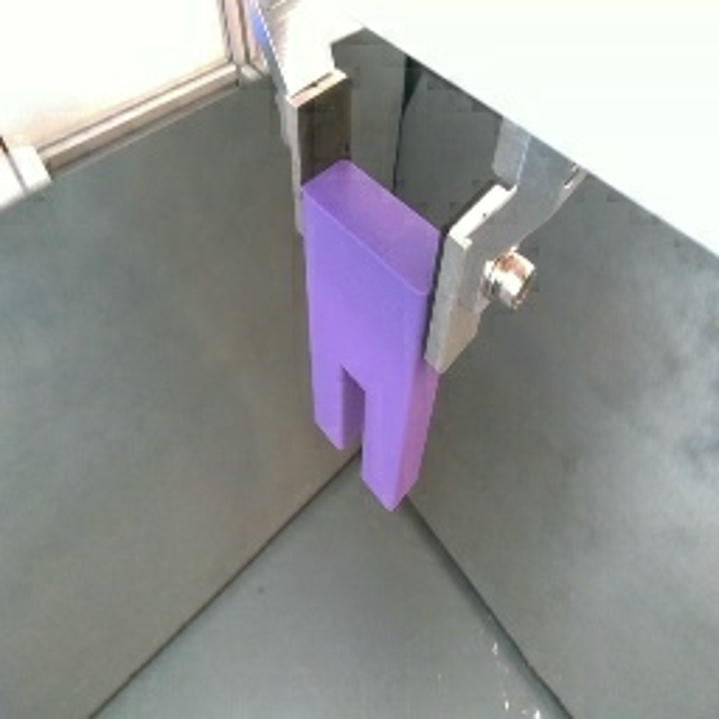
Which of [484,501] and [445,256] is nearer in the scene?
[445,256]

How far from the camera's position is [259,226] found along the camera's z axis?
0.950ft

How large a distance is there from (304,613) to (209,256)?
0.183 metres

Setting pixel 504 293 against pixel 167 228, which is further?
pixel 167 228

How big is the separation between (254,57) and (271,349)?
0.542 meters

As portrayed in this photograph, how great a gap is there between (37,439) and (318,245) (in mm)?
189

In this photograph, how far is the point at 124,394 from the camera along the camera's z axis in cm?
25.5

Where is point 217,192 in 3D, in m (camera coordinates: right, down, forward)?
(-0.084, -0.080, 0.275)

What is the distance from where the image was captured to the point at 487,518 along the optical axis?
0.919 feet

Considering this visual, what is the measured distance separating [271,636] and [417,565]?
10.2cm

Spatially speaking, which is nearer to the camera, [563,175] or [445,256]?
[563,175]

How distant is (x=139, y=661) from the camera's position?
266 mm

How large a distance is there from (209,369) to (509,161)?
22.2 cm

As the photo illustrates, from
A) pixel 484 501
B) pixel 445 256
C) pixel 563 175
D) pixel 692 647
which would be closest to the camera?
pixel 563 175

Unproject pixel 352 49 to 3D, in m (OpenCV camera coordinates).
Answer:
(0.001, -0.170, 0.317)

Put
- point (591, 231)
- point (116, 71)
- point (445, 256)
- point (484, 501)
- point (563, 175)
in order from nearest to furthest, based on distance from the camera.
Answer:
1. point (563, 175)
2. point (445, 256)
3. point (591, 231)
4. point (484, 501)
5. point (116, 71)

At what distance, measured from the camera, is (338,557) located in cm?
30.4

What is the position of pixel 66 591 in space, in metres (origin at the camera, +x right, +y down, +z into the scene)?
(-0.160, 0.096, 0.245)

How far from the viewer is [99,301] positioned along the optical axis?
24.7 centimetres

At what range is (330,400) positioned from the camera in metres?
0.200

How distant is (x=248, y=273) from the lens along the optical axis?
0.287m

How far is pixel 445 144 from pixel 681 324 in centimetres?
17.1

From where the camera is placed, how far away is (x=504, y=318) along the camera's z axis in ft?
0.930
